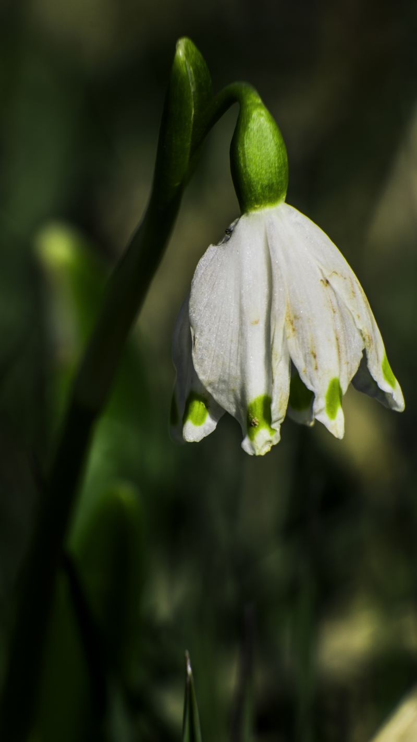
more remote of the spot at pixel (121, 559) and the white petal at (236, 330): the spot at pixel (121, 559)
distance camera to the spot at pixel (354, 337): 3.8 inches
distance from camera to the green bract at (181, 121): 3.8 inches
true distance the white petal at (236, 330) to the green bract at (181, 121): 0.8 inches
